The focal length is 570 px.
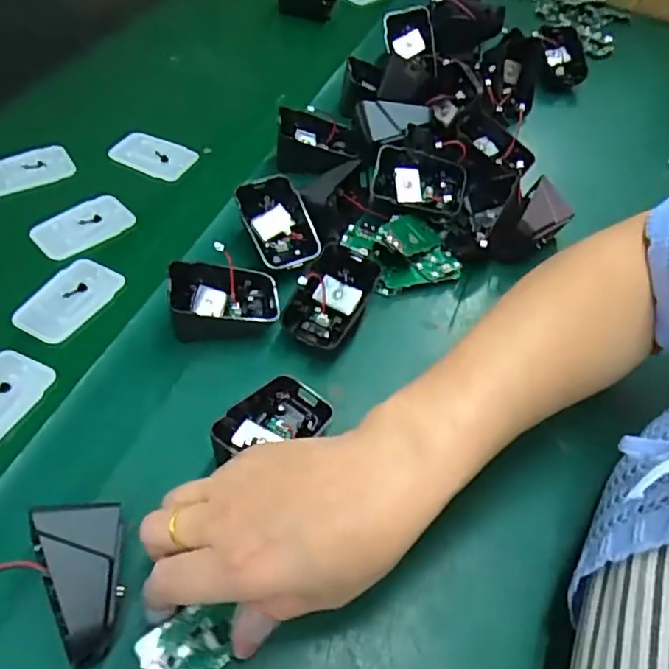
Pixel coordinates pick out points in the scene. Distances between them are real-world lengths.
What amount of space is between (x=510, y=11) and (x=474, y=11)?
0.229 meters

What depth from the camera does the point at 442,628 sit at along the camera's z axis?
0.283 meters

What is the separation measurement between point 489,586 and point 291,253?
0.248 meters

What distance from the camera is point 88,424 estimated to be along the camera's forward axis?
1.109 ft

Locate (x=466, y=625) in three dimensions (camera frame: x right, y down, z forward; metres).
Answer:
(0.065, 0.144, 0.285)

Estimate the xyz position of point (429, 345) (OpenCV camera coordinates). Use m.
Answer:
(0.066, 0.007, 0.402)

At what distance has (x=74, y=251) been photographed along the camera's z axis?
0.415m

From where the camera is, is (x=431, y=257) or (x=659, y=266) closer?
(x=659, y=266)

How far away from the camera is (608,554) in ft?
0.778

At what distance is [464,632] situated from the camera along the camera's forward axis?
0.928ft

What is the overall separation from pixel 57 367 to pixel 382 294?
219 mm

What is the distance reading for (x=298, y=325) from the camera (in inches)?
14.70

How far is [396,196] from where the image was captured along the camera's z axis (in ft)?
1.441

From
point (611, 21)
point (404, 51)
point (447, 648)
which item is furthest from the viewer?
point (611, 21)

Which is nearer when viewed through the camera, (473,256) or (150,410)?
(150,410)

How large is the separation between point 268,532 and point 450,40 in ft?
1.697

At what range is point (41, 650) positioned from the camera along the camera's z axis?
10.18 inches

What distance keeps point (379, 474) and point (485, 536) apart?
0.115 metres

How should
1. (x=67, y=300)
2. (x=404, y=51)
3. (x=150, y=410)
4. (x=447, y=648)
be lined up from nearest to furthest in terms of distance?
(x=447, y=648) → (x=150, y=410) → (x=67, y=300) → (x=404, y=51)

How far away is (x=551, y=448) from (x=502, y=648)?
0.378 feet

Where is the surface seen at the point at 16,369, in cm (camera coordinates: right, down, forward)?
(-19.6, 2.2, 35.4)

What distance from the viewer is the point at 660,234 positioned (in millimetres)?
287

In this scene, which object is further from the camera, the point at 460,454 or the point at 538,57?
the point at 538,57
